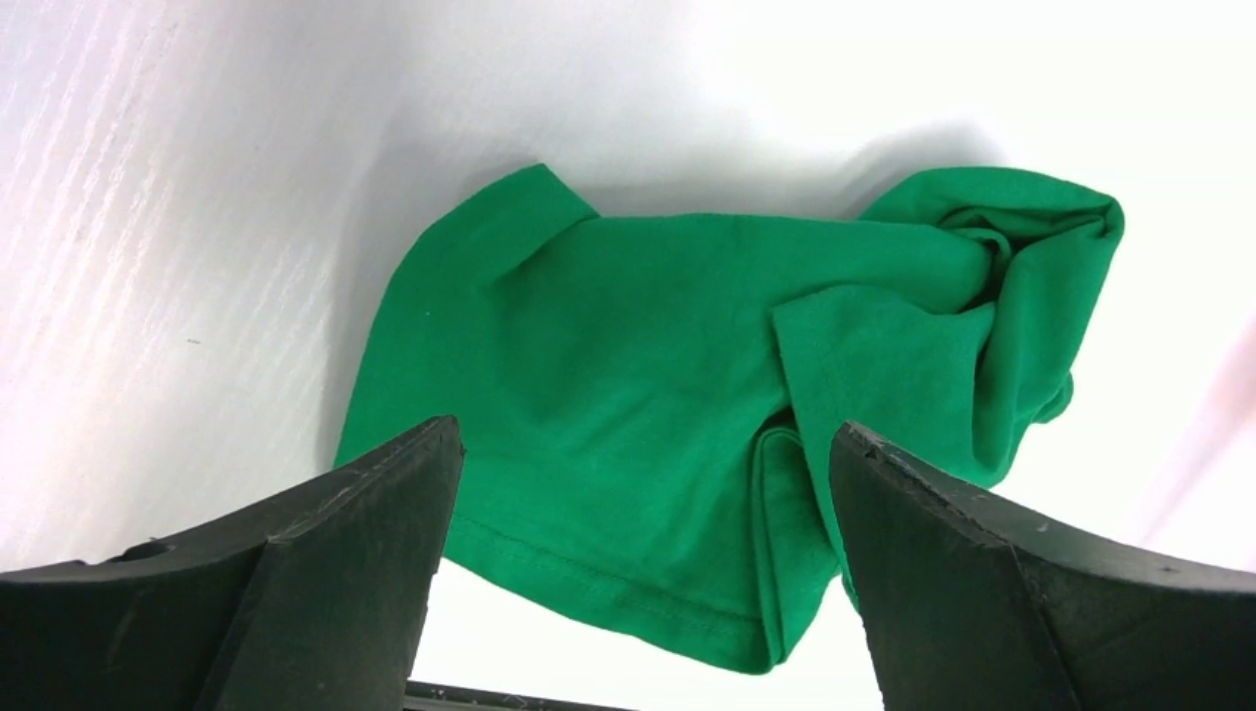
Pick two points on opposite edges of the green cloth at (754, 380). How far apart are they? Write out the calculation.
True span ≈ 20.6 cm
Edge pixels: (397, 270), (1010, 460)
Span in pixels = √((1010 − 397)² + (460 − 270)²) = 642 px
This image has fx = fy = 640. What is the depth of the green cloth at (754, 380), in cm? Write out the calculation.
Distance = focal length × true span ÷ span in pixels = 640 × 20.6 ÷ 642 = 20.5 cm
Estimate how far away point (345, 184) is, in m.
0.191
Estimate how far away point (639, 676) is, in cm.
31.9
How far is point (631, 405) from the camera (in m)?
0.199
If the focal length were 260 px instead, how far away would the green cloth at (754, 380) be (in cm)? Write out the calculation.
Distance = focal length × true span ÷ span in pixels = 260 × 20.6 ÷ 642 = 8.3 cm
